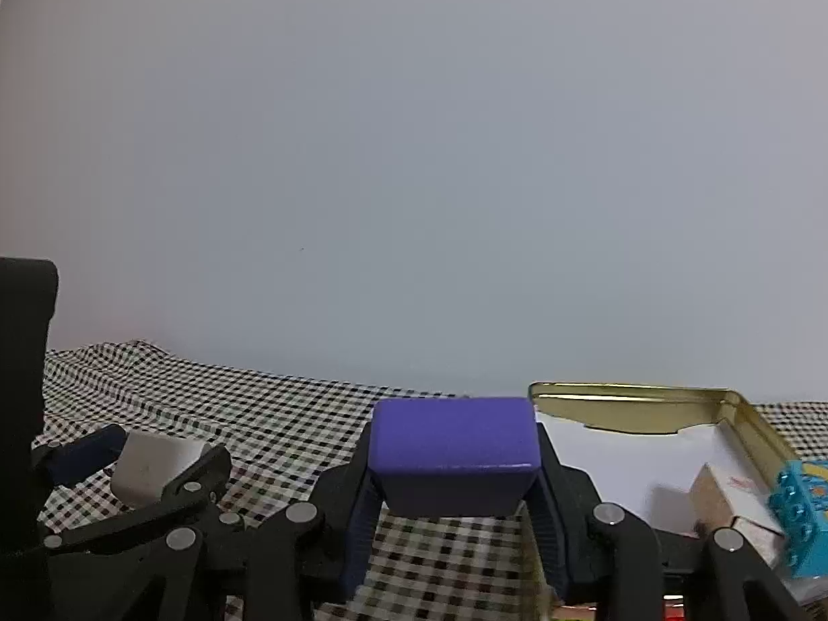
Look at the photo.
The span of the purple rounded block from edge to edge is 1.5 inches.
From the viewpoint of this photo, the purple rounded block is 3.4 inches away.
